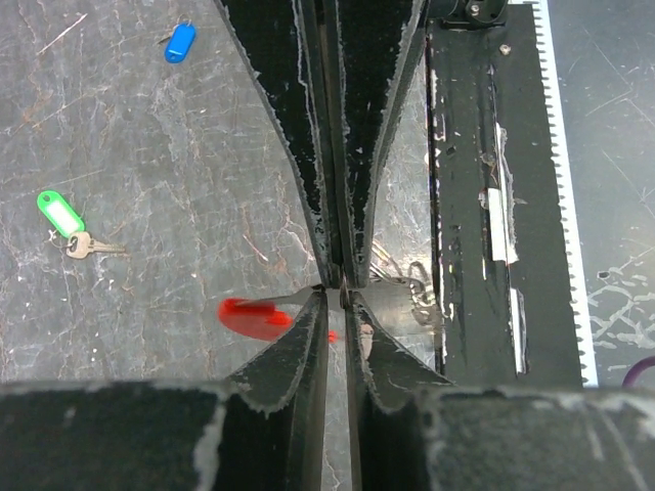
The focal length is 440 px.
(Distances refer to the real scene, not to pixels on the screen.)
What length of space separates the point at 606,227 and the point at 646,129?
0.116 m

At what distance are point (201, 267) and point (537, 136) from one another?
0.341 meters

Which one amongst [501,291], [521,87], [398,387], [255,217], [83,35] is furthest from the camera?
[83,35]

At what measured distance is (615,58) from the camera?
0.443 meters

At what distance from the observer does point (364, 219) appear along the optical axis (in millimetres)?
104

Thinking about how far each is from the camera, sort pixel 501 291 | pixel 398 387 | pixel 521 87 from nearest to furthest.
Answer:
pixel 398 387
pixel 501 291
pixel 521 87

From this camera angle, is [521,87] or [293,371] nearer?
[293,371]

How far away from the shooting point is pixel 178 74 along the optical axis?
1.506 ft

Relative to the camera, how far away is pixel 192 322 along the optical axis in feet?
1.261

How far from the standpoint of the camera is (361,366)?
0.087 m

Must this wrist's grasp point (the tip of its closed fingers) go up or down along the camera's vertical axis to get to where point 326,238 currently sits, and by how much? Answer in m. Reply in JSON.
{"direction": "up", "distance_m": 0.021}

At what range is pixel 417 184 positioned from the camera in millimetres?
413

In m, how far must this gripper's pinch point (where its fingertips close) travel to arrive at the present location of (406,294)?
0.246

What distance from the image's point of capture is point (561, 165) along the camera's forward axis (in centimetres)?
41.1

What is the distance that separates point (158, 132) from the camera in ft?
1.443

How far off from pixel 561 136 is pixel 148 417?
1.547 ft

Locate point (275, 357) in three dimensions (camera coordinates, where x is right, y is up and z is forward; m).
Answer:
(-0.011, -0.023, 0.092)

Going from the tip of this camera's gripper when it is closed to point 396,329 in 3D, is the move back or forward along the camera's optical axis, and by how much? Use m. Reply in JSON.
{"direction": "forward", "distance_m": 0.227}

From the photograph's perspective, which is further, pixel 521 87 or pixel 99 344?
pixel 521 87

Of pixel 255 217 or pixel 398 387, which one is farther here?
pixel 255 217

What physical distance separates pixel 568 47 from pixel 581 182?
0.509 feet

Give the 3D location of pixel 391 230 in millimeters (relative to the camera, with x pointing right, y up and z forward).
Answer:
(58, 13, 402)

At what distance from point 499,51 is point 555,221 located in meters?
0.189

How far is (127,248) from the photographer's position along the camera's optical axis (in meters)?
0.406

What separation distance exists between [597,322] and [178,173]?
1.312ft

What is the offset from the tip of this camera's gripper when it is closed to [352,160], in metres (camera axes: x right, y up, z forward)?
(0.003, 0.037, -0.056)

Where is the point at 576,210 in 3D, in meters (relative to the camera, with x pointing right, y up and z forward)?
(0.229, 0.032, 0.398)
